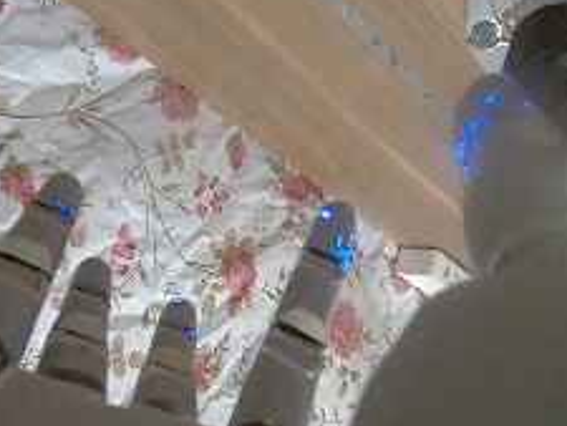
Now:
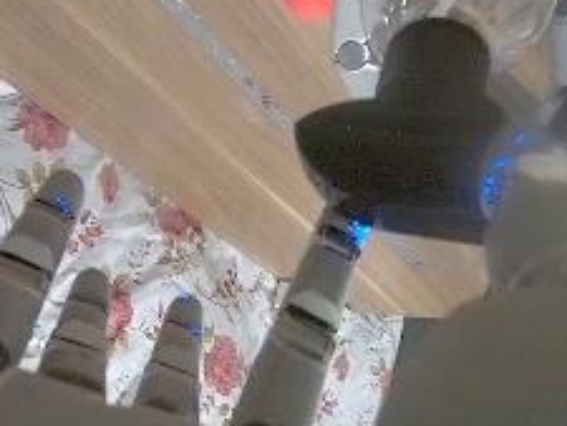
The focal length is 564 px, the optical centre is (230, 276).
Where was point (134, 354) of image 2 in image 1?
[258, 313]
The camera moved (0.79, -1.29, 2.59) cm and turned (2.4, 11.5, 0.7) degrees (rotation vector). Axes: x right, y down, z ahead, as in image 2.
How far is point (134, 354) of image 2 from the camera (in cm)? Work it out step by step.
Match in image 1: (258, 313)
Lens distortion: small, but non-square pixels can throw off triangulation
Estimated depth ≈ 66.7 cm
